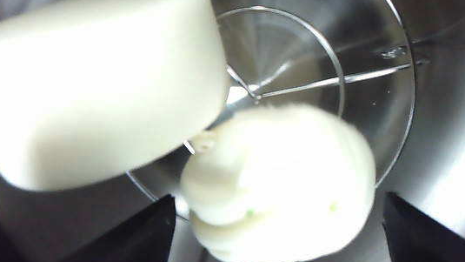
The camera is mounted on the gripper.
> Suppose a haze effect is added that grows stronger toward the bottom of the picture; which of the smooth loaf-shaped bun located at <99, 97> or the ribbed bun located at <281, 183> looks hazier?
the ribbed bun
> Suppose the ribbed bun located at <281, 183> gets packed so it sits right over the smooth loaf-shaped bun located at <99, 97>. In the photo, does the ribbed bun located at <281, 183> move left or right?
left
> Shifting my gaze from the smooth loaf-shaped bun located at <99, 97> to the ribbed bun located at <281, 183> in this shot, do my eyes move right or left?
right
